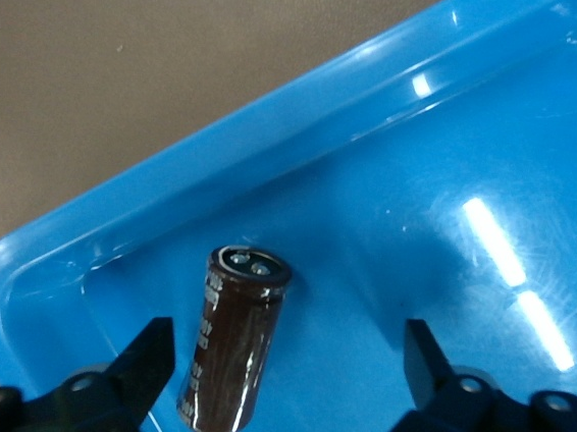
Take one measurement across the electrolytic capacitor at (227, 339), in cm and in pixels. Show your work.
Real size ~ 2.4 cm
Edge pixels: (199, 334), (268, 348)
Size in pixels = sqrt((268 - 199)**2 + (348 - 334)**2) = 70 px
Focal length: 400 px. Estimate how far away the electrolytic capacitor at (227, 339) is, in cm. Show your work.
Distance from the camera = focal length * real size / size in pixels = 400 * 2.4 / 70 = 13.7 cm
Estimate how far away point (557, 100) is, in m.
0.13
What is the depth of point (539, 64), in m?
0.13
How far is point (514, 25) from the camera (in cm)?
10.5
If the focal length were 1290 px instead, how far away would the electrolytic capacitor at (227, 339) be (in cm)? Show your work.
Distance from the camera = focal length * real size / size in pixels = 1290 * 2.4 / 70 = 44.2 cm
